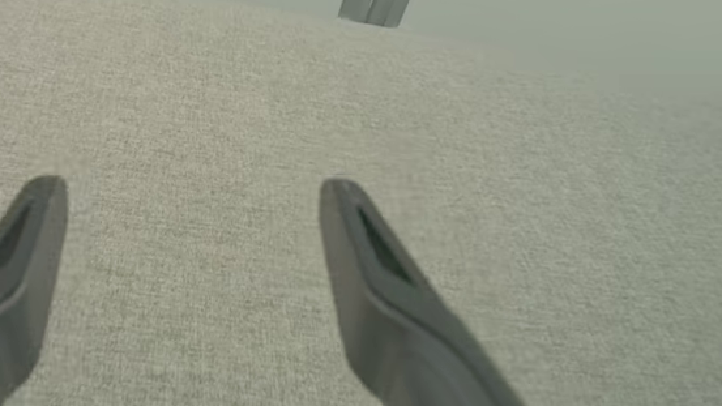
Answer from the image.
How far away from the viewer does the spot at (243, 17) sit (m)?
0.401 meters
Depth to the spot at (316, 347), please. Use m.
0.216 meters
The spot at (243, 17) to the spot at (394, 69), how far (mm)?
101 millimeters
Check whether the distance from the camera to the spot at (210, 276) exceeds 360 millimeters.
no
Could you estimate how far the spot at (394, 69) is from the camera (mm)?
388 millimeters
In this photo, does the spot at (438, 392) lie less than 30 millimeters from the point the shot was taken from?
no
